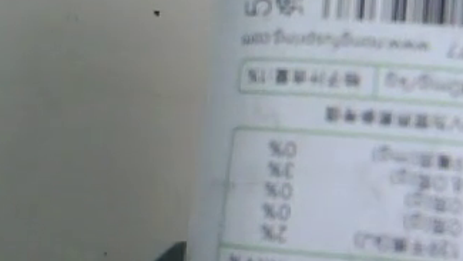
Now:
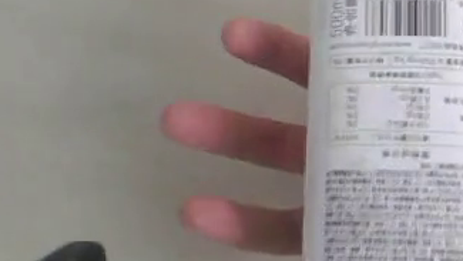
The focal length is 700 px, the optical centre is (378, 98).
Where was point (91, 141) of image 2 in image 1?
out of view
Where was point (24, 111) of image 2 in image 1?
out of view
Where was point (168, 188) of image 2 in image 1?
out of view
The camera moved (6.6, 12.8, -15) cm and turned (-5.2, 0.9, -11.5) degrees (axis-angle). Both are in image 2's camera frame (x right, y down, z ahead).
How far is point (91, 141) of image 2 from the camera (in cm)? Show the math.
In image 1: out of view, so can't triangulate
Depth ~ 33.7 cm
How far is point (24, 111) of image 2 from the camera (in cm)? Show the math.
In image 1: out of view, so can't triangulate
Depth ~ 34.2 cm
